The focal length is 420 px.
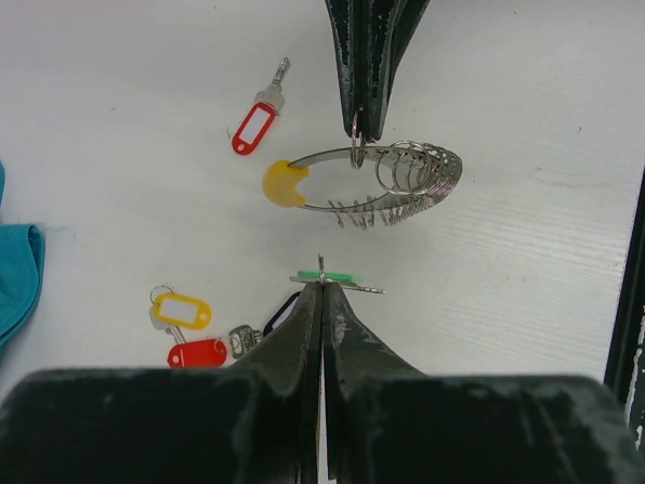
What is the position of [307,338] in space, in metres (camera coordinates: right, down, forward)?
(-0.003, 0.021, 0.095)

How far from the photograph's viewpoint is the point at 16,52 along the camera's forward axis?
0.420m

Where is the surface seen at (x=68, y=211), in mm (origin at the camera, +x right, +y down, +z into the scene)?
(-223, -27, 371)

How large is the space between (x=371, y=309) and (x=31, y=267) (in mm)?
288

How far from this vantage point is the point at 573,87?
298mm

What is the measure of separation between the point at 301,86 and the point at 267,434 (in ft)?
1.105

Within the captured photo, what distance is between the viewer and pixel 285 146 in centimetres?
33.7

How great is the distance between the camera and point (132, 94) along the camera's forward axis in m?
0.379

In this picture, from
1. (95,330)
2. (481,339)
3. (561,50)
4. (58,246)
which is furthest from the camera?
(58,246)

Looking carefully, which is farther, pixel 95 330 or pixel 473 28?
pixel 95 330

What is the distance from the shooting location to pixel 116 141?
14.73 inches

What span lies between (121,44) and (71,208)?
0.160 meters

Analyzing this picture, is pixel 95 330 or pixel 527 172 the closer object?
pixel 527 172

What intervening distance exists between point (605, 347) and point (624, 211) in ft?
0.298

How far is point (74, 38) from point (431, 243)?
391 millimetres

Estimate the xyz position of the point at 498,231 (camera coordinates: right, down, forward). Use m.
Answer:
(0.122, -0.008, 0.291)

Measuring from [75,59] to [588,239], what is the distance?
1.532 feet

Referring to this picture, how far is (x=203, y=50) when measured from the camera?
1.219ft

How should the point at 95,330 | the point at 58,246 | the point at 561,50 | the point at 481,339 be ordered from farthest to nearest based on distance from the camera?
the point at 58,246, the point at 95,330, the point at 561,50, the point at 481,339

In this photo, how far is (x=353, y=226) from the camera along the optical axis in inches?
12.34

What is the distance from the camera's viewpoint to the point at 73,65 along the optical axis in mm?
401

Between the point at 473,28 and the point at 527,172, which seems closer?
the point at 527,172

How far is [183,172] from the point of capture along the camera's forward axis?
353 mm
